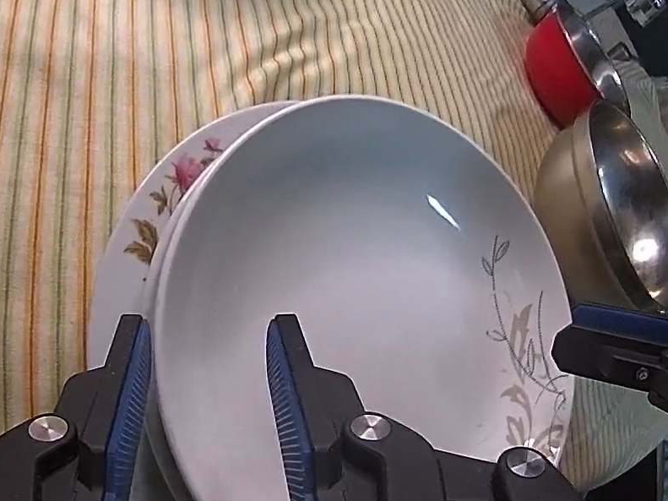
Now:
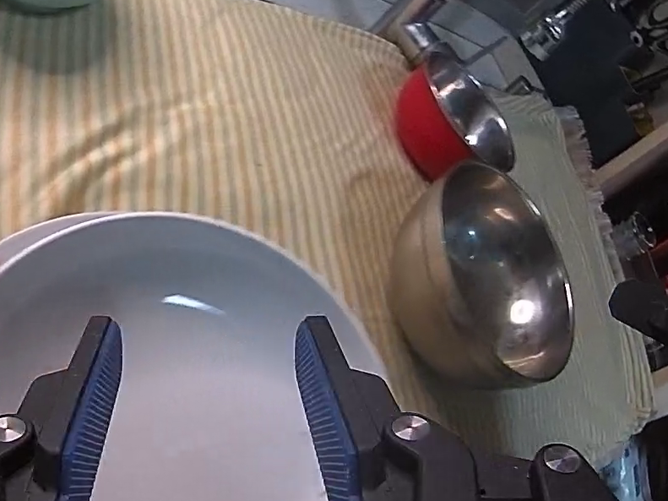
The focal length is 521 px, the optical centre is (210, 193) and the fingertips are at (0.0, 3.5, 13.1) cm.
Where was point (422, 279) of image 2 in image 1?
[574, 204]
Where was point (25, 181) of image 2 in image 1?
[223, 73]
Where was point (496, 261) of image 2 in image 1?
[621, 201]
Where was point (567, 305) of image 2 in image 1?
out of view
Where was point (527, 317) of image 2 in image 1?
[647, 256]
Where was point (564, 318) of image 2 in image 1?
out of view
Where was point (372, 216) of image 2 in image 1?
[514, 149]
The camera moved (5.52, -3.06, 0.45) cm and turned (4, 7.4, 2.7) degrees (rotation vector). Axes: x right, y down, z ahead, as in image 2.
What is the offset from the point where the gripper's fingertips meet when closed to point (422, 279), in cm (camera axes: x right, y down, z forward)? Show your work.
In image 1: (574, 204)
Lens distortion: too large to triangulate
Estimated depth ≈ 24.1 cm
Right of the camera ≈ 10.5 cm
Down from the camera ≈ 4.3 cm
From the fingertips = (right, down, depth) − fingertips = (10.5, 4.3, 24.1) − (0.0, 3.5, 13.1) = (10.5, 0.8, 11.0) cm
Would closing now pinch that exact spot? no
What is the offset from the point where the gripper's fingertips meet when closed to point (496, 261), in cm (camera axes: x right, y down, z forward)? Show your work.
In image 1: (621, 201)
Lens distortion: too large to triangulate
Estimated depth ≈ 29.6 cm
Right of the camera ≈ 18.3 cm
Down from the camera ≈ 4.3 cm
From the fingertips = (right, down, depth) − fingertips = (18.3, 4.3, 29.6) − (0.0, 3.5, 13.1) = (18.3, 0.8, 16.5) cm
Would closing now pinch that exact spot? no
